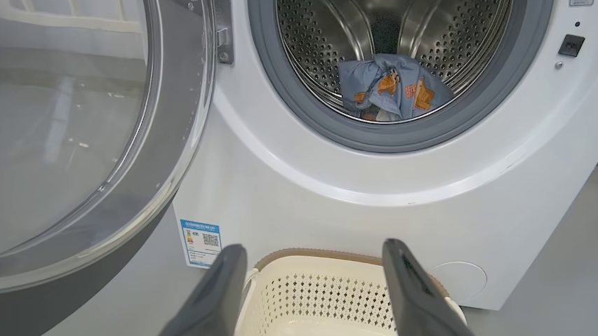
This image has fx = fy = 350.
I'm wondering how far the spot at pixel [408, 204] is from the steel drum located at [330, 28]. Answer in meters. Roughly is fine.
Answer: 0.40 metres.
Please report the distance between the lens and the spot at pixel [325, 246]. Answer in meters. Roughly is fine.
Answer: 0.54 metres.
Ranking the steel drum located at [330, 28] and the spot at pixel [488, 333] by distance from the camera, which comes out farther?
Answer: The steel drum located at [330, 28].
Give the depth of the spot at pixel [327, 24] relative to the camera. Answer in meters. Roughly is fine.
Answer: 0.68 metres.
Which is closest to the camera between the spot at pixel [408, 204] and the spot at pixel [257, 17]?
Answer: The spot at pixel [257, 17].
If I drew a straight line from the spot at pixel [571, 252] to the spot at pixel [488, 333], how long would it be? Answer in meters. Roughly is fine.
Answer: 0.36 metres.
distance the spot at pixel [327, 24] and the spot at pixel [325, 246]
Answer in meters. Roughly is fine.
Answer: 0.43 metres.
